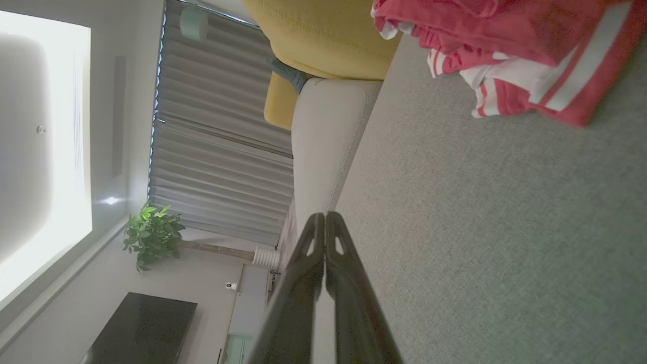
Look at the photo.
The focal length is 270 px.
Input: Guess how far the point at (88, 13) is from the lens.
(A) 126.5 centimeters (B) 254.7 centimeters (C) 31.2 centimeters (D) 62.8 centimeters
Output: B
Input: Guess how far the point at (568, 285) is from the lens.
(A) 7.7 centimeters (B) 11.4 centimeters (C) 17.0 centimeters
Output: B
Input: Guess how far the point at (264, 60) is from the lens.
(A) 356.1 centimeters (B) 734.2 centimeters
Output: A
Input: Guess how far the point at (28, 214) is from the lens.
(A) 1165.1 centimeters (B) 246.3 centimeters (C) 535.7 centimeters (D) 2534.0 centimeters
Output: B
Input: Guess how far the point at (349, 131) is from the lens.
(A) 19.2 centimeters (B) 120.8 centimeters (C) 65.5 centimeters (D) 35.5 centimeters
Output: C
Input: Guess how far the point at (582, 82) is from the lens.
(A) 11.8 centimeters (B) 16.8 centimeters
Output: A
